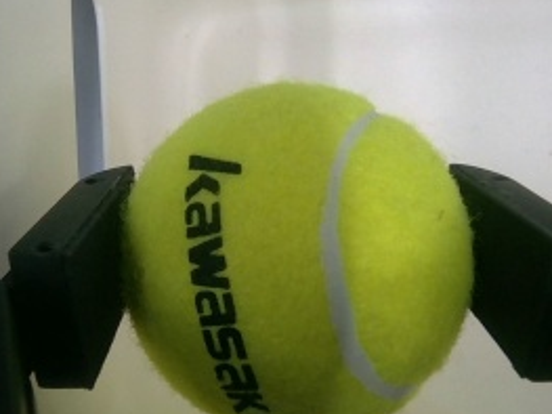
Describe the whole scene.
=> A bright yellow-green tennis ball with a pale curved seam and dark lettering sits between two black gripper fingers. Behind it is a plain, pale surface, with a bluish-grey strip at the upper left.
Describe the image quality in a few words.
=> Slightly soft and grainy, with a pale background
please estimate depth for the yellow-green tennis ball at pixel (296,259)
Roughly is fine.
=> From where the picture was taken, the yellow-green tennis ball at pixel (296,259) is about 70 millimeters away.
Does the point at (397,207) lie farther from the camera than the point at (179,38)? Yes or no?
=> no
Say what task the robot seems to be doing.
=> Gripping a tennis ball
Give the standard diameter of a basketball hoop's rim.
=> 18 inches (about 46 cm)
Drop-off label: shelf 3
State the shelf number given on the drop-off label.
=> The drop-off label says shelf 3.
For the point at (95,253) and the point at (544,148), whose distance to the camera is larger?
=> Of the point at (95,253) and the point at (544,148), the one farther from the camera is the point at (544,148).
